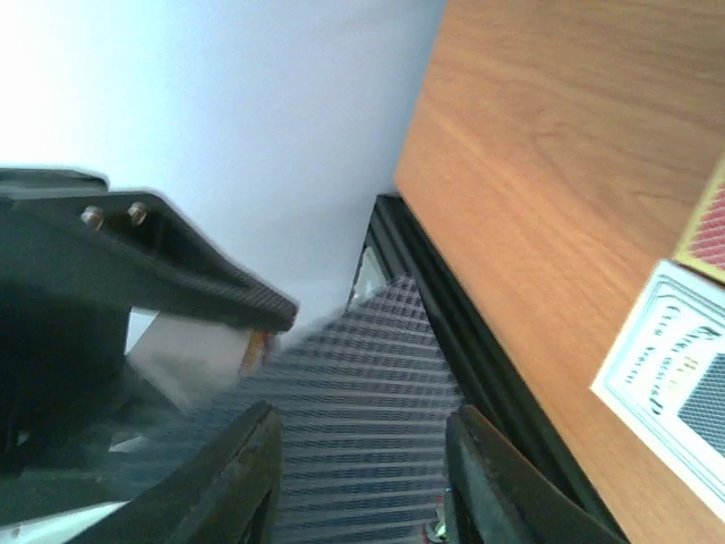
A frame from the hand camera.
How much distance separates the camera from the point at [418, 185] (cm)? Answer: ~42.2 cm.
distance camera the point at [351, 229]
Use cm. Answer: ~57.5 cm.
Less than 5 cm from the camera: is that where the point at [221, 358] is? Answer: Nope.
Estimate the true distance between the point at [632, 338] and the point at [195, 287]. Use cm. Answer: ~16.5 cm.
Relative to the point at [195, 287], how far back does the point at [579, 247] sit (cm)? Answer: ~11.0 cm.
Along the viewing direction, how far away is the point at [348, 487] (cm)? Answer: ~11.3 cm.
